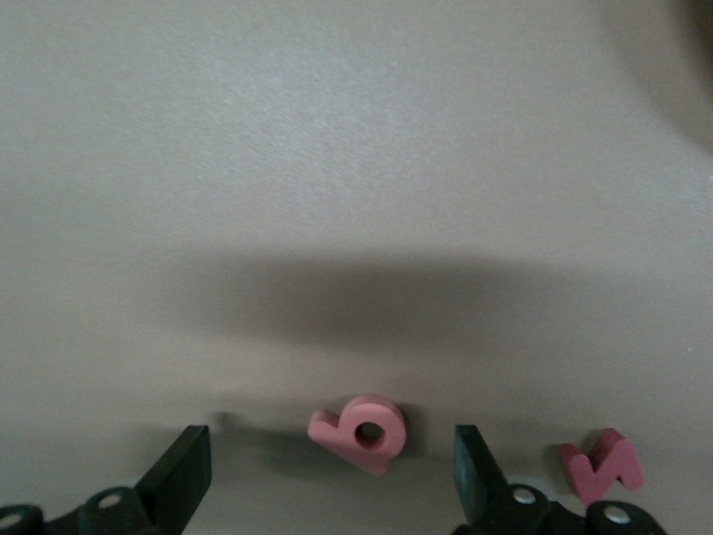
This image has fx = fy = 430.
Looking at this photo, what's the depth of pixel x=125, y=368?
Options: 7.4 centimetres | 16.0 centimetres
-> 16.0 centimetres
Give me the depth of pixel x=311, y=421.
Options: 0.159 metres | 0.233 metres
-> 0.159 metres
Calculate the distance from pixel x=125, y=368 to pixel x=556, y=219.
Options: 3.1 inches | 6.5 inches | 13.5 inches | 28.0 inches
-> 6.5 inches
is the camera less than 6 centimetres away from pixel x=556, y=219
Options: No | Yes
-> No
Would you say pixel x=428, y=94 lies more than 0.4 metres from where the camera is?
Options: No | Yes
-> No
